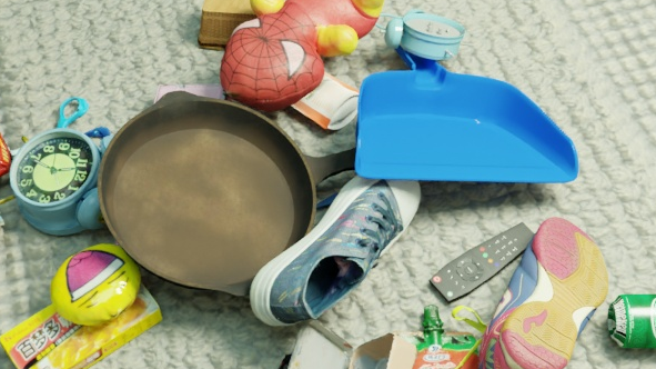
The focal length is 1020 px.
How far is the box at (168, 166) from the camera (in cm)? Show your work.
Opposite edges: (169, 92), (168, 256)
Physical size ≈ 18.4 cm
Apparent size = √((169 - 168)² + (256 - 92)²) = 164 px
Distance from the camera = focal length × physical size / apparent size = 1020 × 18.4 / 164 = 114.4 cm
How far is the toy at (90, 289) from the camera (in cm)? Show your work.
Opposite edges: (50, 285), (140, 284)
Physical size ≈ 9.1 cm
Apparent size = √((140 - 50)² + (285 - 284)²) = 90 px
Distance from the camera = focal length × physical size / apparent size = 1020 × 9.1 / 90 = 103.1 cm
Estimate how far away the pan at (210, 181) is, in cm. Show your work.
Opposite edges: (106, 151), (307, 233)
Physical size ≈ 23.2 cm
Apparent size = √((307 - 106)² + (233 - 151)²) = 217 px
Distance from the camera = focal length × physical size / apparent size = 1020 × 23.2 / 217 = 109.1 cm
